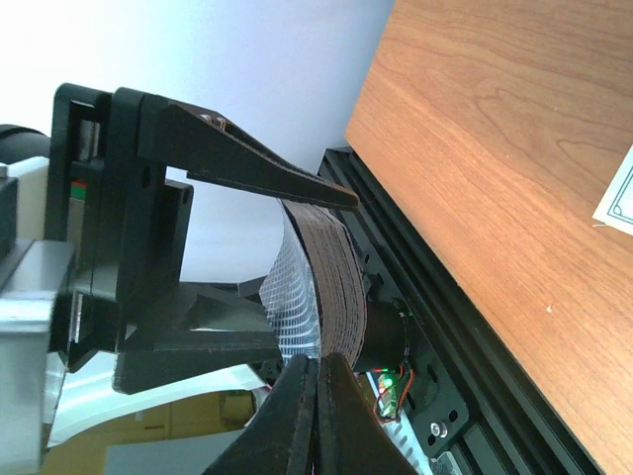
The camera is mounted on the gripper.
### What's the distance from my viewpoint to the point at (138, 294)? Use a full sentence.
The depth of the point at (138, 294) is 14.6 centimeters.

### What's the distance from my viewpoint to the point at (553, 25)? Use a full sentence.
The depth of the point at (553, 25) is 24.5 centimeters.

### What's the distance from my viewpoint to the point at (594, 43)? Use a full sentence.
The depth of the point at (594, 43) is 22.0 centimeters.

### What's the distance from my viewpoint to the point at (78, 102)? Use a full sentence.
The depth of the point at (78, 102) is 11.8 centimeters.

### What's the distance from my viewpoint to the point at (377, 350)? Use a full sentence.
The depth of the point at (377, 350) is 32.8 centimeters.

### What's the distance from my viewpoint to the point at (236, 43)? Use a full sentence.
The depth of the point at (236, 43) is 44.9 centimeters.

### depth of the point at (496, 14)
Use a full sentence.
The camera is separated from the point at (496, 14) by 28.8 centimeters.

